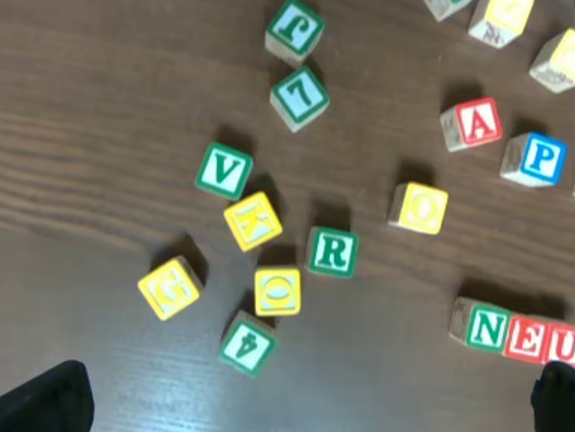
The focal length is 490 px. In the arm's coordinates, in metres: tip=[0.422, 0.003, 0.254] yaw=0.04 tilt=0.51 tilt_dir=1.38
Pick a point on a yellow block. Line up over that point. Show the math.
Yellow block: at (250, 216)
Where the gripper would land: (263, 280)
Error right in the image ≈ -0.009 m
Error up in the image ≈ 0.042 m
Image right, in the arm's axes = (cos(yaw), sin(yaw)) = (cos(0.04), sin(0.04)) = (0.999, 0.040)
Image up, in the arm's axes = (-sin(yaw), cos(yaw)) = (-0.040, 0.999)
Move = error right × image right + error up × image up = -0.009 × (0.999, 0.040) + 0.042 × (-0.040, 0.999) = (-0.011, 0.042) m
Goal = tip + move = (0.422, 0.003) + (-0.011, 0.042) = (0.411, 0.045) m
Length of the move = √((-0.011)² + 0.042²) = 0.043 m
Lined up already (within 0.02 m)? 0.043 ≥ 0.02, so no
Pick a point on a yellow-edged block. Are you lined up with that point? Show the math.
Yellow-edged block: at (170, 286)
Where the gripper would land: (263, 280)
Error right in the image ≈ -0.060 m
Error up in the image ≈ -0.004 m
Image right, in the arm's axes = (cos(yaw), sin(yaw)) = (cos(0.04), sin(0.04)) = (0.999, 0.040)
Image up, in the arm's axes = (-sin(yaw), cos(yaw)) = (-0.040, 0.999)
Move = error right × image right + error up × image up = -0.060 × (0.999, 0.040) + (-0.004) × (-0.040, 0.999) = (-0.060, -0.006) m
Goal = tip + move = (0.422, 0.003) + (-0.060, -0.006) = (0.362, -0.003) m
Length of the move = √((-0.060)² + (-0.006)²) = 0.060 m
Lined up (within 0.02 m)? 0.060 ≥ 0.02, so no
